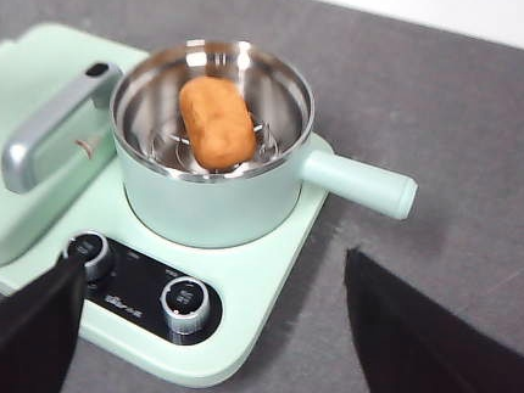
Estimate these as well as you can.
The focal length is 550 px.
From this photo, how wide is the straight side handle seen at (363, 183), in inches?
Approximately 1.2 in

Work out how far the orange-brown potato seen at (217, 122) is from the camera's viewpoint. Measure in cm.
Approximately 40.6 cm

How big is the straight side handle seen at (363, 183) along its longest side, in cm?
Approximately 8.0 cm

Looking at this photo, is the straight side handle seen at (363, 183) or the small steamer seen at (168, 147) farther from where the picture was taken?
The small steamer

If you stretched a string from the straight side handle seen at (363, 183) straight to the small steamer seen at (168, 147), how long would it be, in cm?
Approximately 15.8 cm

